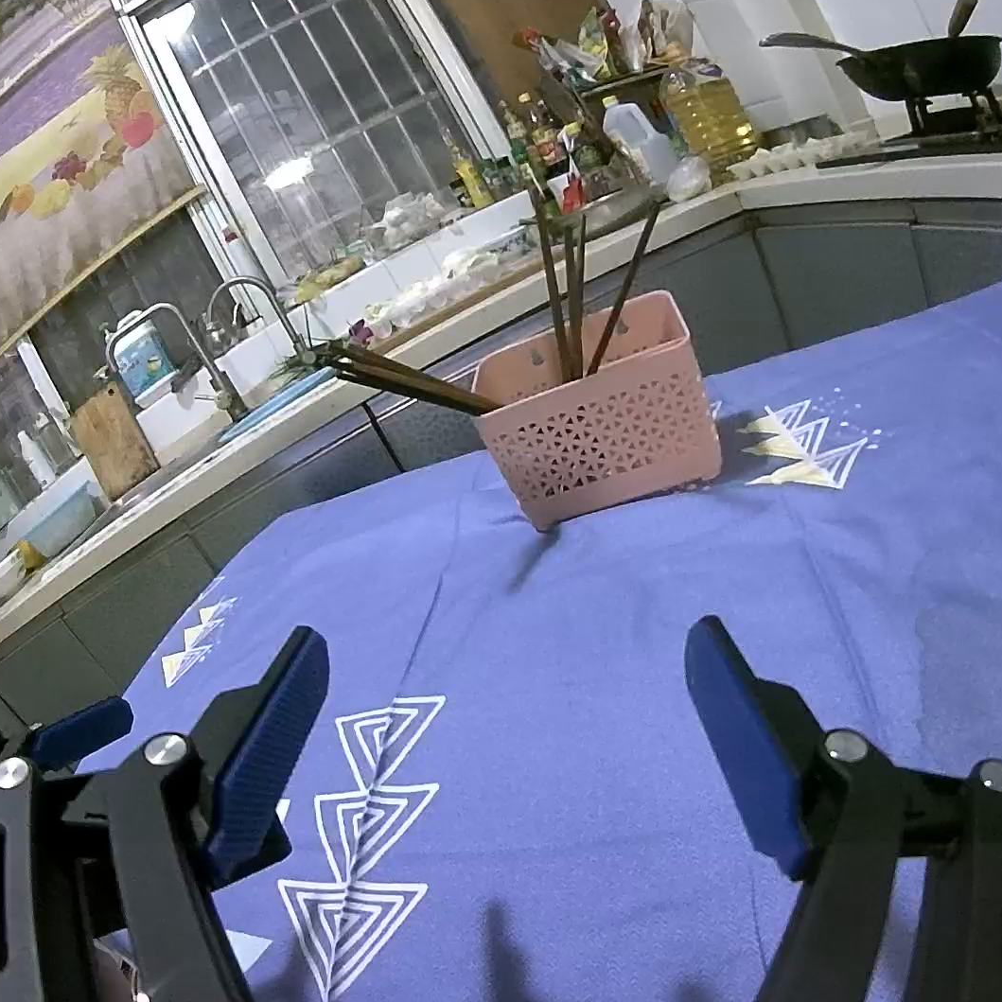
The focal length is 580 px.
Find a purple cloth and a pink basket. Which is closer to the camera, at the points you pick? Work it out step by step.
Purple cloth: at (556, 888), depth: about 20.8 cm
Pink basket: at (630, 431), depth: about 39.7 cm
Compare the depths: 20.8 < 39.7
Closer to the camera: purple cloth
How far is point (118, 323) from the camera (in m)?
1.277
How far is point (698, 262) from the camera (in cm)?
93.6
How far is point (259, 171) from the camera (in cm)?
134.1
